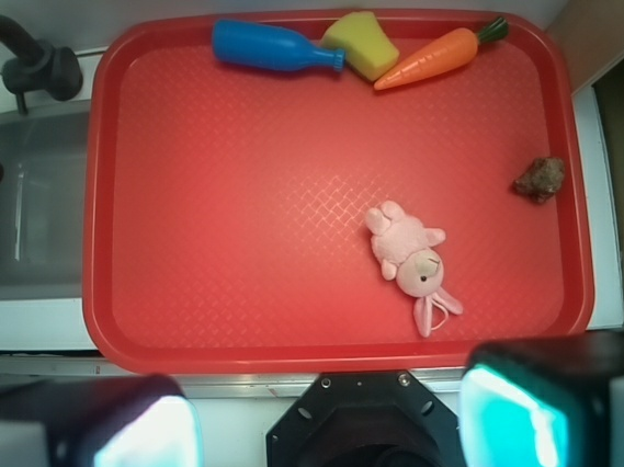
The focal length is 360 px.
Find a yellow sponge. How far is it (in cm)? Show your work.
Location: (359, 42)
Edges: (336, 20), (394, 65)
Size in pixels = sqrt((394 - 336)^2 + (65 - 20)^2) = 73 px
Physical size: about 6.2 cm
Distance from the camera = focal length * physical size / size in pixels = 360 * 6.2 / 73 = 30.6 cm
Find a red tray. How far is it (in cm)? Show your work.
Location: (219, 219)
Edges: (85, 195), (583, 193)
Size in pixels = sqrt((583 - 85)^2 + (195 - 193)^2) = 498 px
Physical size: about 42.4 cm
Distance from the camera = focal length * physical size / size in pixels = 360 * 42.4 / 498 = 30.7 cm
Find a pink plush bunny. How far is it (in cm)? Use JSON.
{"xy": [411, 262], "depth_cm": 28.6}
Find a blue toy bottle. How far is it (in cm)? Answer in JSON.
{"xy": [274, 46], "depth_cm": 29.3}
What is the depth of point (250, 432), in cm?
30.2
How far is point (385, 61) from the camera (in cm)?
30.0
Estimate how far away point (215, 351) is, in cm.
29.5
